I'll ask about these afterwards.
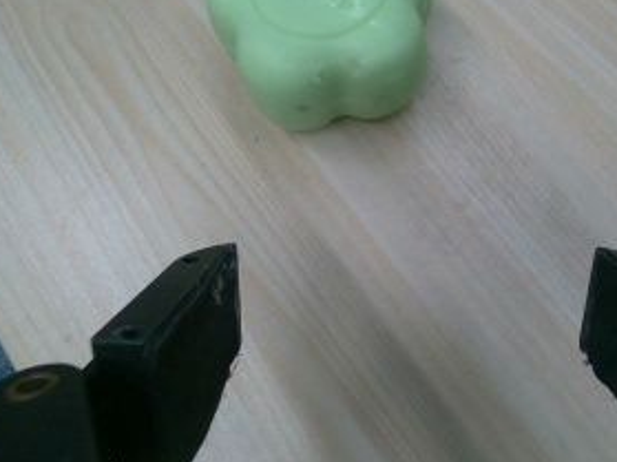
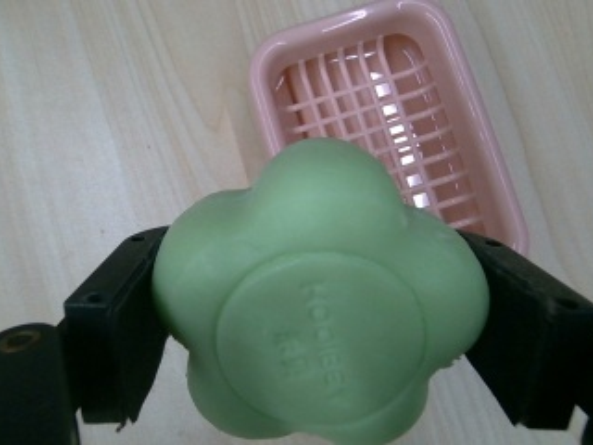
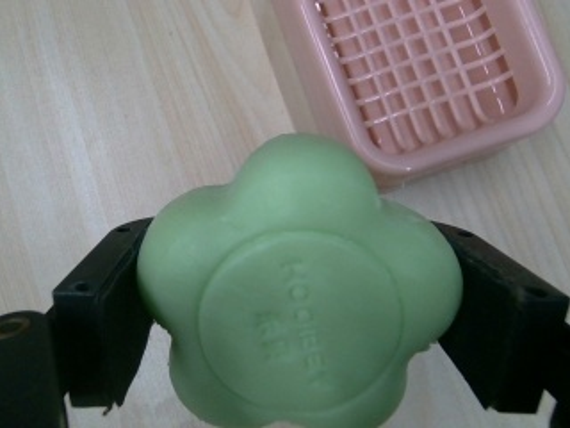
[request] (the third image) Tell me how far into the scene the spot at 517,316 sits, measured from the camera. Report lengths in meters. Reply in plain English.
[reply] In camera coordinates, the spot at 517,316 has a depth of 0.069 m.
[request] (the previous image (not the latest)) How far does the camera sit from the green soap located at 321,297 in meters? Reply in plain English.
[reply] The green soap located at 321,297 has a depth from the camera of 0.064 m.
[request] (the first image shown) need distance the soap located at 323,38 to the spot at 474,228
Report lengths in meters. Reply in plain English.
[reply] In the real scene, the soap located at 323,38 and the spot at 474,228 are separated by 0.069 m, point to point.
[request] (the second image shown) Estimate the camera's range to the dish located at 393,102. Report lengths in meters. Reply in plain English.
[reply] The dish located at 393,102 sits 0.173 m from the camera.
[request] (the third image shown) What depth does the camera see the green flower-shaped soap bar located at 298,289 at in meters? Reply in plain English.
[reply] The camera is separated from the green flower-shaped soap bar located at 298,289 by 0.065 m.
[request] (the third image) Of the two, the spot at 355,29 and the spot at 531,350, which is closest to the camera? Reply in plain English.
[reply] Between the spot at 531,350 and the spot at 355,29, the nearer to the camera turns out to be the spot at 531,350.
